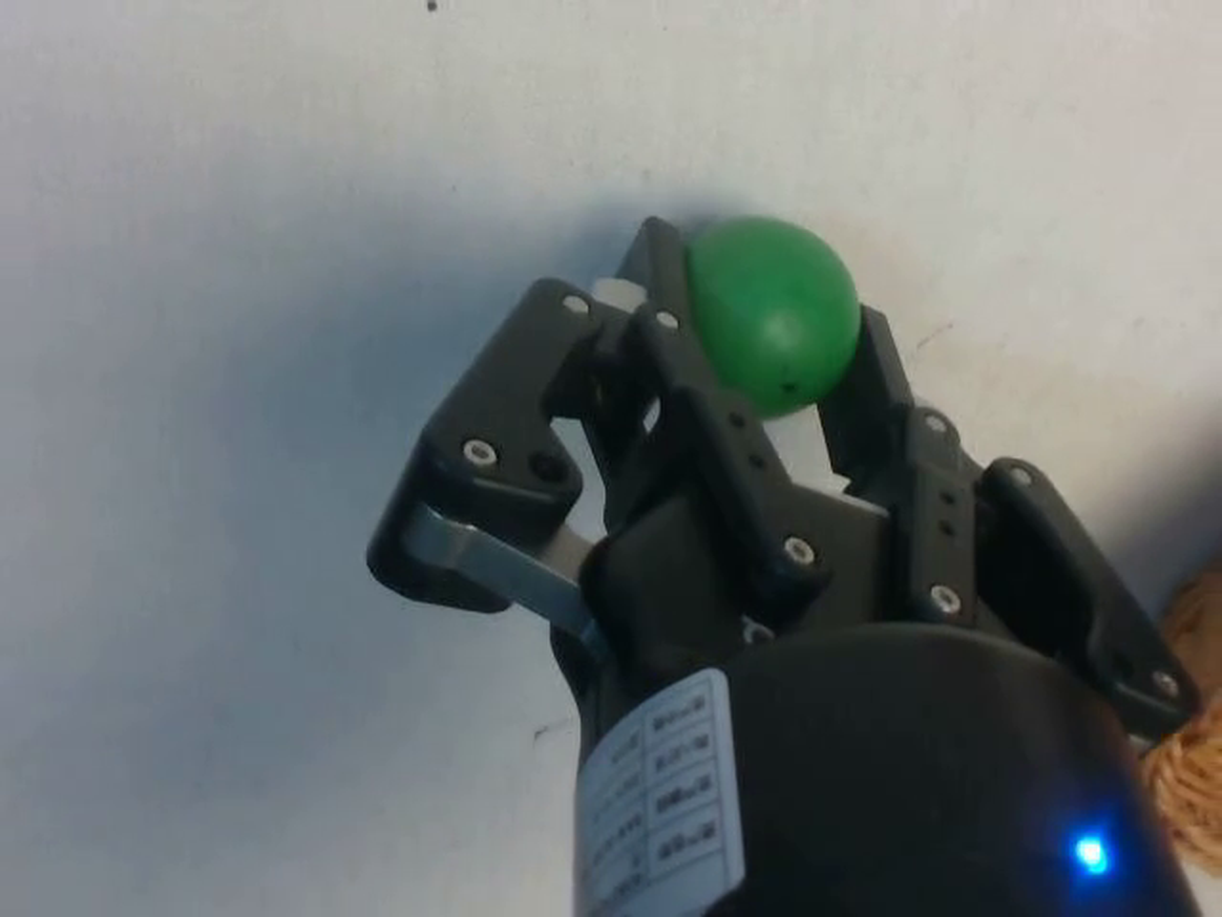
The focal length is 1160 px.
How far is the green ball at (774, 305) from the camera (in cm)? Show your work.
True size ≈ 4.1 cm
Edges: (738, 220), (815, 399)
Apparent size = √((815 - 738)² + (399 - 220)²) = 195 px
Distance from the camera = focal length · true size / apparent size = 1160 · 4.1 / 195 = 24.4 cm
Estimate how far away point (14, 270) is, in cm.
27.0
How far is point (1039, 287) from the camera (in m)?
0.282
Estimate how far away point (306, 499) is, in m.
0.314
